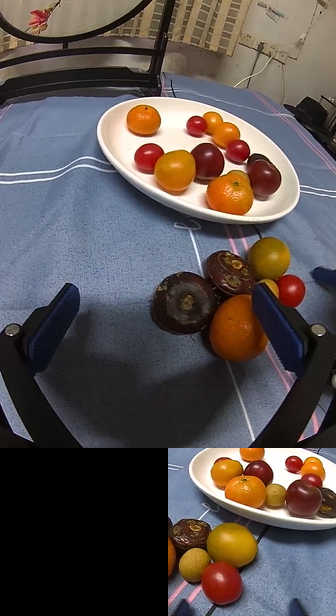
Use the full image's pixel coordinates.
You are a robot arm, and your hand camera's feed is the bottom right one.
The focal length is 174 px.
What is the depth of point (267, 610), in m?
0.127
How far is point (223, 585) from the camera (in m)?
0.115
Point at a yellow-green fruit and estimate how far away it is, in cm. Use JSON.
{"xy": [231, 545], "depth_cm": 13.1}
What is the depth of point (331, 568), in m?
0.153
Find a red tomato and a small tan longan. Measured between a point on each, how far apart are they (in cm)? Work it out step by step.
Red tomato: pixel (221, 583), depth ≈ 11.5 cm
Small tan longan: pixel (194, 564), depth ≈ 12.8 cm
Offset in the image plane ≈ 2.5 cm
Depth offset = 12.8 − 11.5 = 1.3 cm
Straight-line distance = √(offset in the image plane² + depth offset²) = √(2.5² + 1.3²) = 2.8 cm
